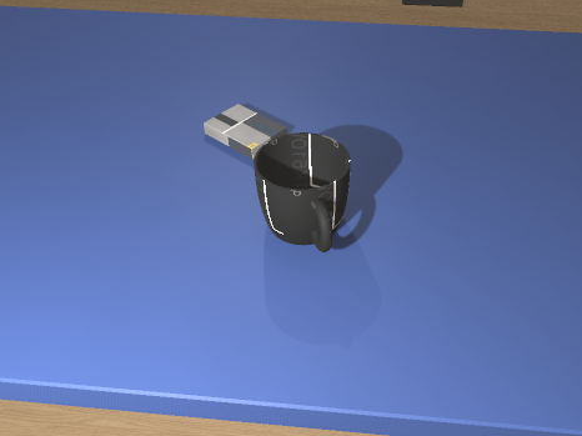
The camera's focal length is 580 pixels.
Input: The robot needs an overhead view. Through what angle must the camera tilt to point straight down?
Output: 48 degrees
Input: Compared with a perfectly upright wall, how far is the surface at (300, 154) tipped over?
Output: 2 degrees
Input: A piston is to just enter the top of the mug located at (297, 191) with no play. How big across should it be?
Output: 8.0 centimeters
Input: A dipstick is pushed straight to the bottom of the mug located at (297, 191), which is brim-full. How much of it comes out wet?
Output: 6.8 centimeters
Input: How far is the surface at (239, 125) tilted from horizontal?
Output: 0 degrees
